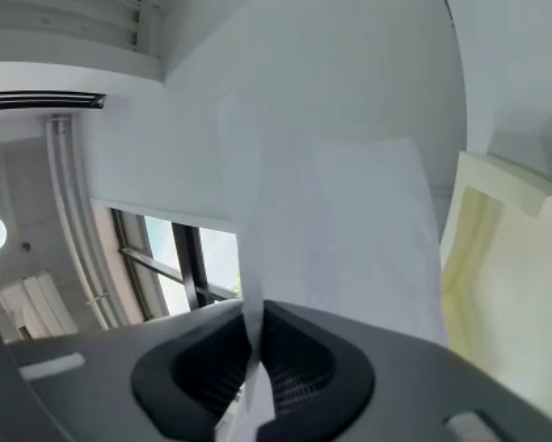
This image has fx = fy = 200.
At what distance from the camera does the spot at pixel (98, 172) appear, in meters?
1.993 meters

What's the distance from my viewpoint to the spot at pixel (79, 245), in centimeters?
248.3 centimeters

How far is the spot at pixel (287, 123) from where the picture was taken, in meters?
0.977 meters

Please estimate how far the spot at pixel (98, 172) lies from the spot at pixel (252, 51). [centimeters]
250.0 centimeters

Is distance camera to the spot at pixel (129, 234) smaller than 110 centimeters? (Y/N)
N

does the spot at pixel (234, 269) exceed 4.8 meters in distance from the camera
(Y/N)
N

